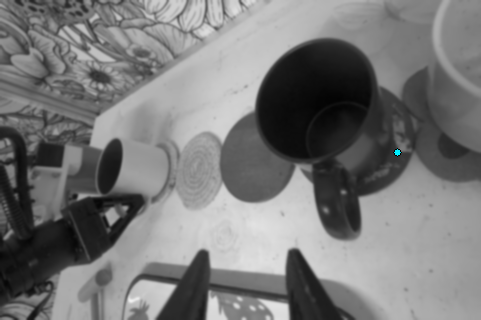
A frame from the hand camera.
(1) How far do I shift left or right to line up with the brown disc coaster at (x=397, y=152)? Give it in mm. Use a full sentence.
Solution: The left/right gap between the gripper fingers and the brown disc coaster at (x=397, y=152) measures 131 mm to the right.
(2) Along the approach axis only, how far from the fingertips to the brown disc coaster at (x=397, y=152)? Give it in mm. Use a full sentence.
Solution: In the gripper's forward direction, the gap from the tips to the brown disc coaster at (x=397, y=152) measures 98 mm.
